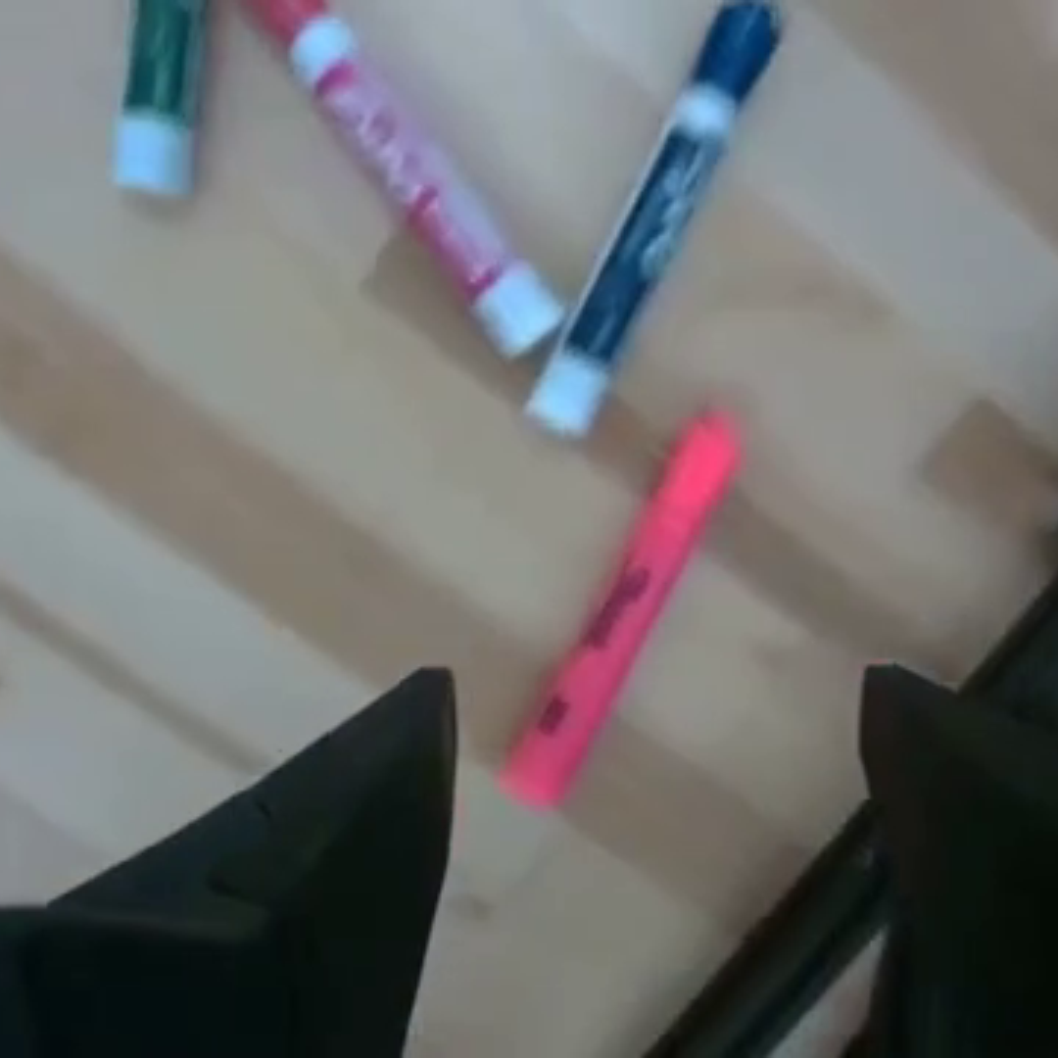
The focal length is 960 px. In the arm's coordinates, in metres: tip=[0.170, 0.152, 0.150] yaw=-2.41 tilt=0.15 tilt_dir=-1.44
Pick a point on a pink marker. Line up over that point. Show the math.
Pink marker: at (409, 166)
Spot straight below the gripper: (558, 463)
Error right in the image ≈ -0.037 m
Error up in the image ≈ 0.077 m
Image right, in the arm's axes = (cos(yaw), sin(yaw)) = (cos(-2.41), sin(-2.41)) = (-0.744, -0.668)
Image up, in the arm's axes = (-sin(yaw), cos(yaw)) = (0.668, -0.744)
Move = error right · image right + error up · image up = -0.037 · (-0.744, -0.668) + 0.077 · (0.668, -0.744) = (0.079, -0.033) m
New position = tip + move = (0.170, 0.152) + (0.079, -0.033) = (0.249, 0.119) m
Length of the move = √(0.079² + (-0.033)²) = 0.086 m
Lined up before the move (within 0.02 m)? 0.086 ≥ 0.02, so no
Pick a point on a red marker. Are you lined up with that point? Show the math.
Red marker: at (580, 700)
Spot straight below the gripper: (558, 463)
Error right in the image ≈ 0.006 m
Error up in the image ≈ -0.066 m
Image right, in the arm's axes = (cos(yaw), sin(yaw)) = (cos(-2.41), sin(-2.41)) = (-0.744, -0.668)
Image up, in the arm's axes = (-sin(yaw), cos(yaw)) = (0.668, -0.744)
Move = error right · image right + error up · image up = 0.006 · (-0.744, -0.668) + (-0.066) · (0.668, -0.744) = (-0.049, 0.045) m
New position = tip + move = (0.170, 0.152) + (-0.049, 0.045) = (0.121, 0.197) m
Length of the move = √((-0.049)² + 0.045²) = 0.067 m
Lined up (within 0.02 m)? 0.067 ≥ 0.02, so no
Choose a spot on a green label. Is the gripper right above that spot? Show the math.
Green label: at (168, 45)
Spot straight below the gripper: (558, 463)
Error right in the image ≈ -0.094 m
Error up in the image ≈ 0.103 m
Image right, in the arm's axes = (cos(yaw), sin(yaw)) = (cos(-2.41), sin(-2.41)) = (-0.744, -0.668)
Image up, in the arm's axes = (-sin(yaw), cos(yaw)) = (0.668, -0.744)
Move = error right · image right + error up · image up = -0.094 · (-0.744, -0.668) + 0.103 · (0.668, -0.744) = (0.139, -0.014) m
New position = tip + move = (0.170, 0.152) + (0.139, -0.014) = (0.309, 0.138) m
Length of the move = √(0.139² + (-0.014)²) = 0.140 m
Lined up (within 0.02 m)? 0.140 ≥ 0.02, so no
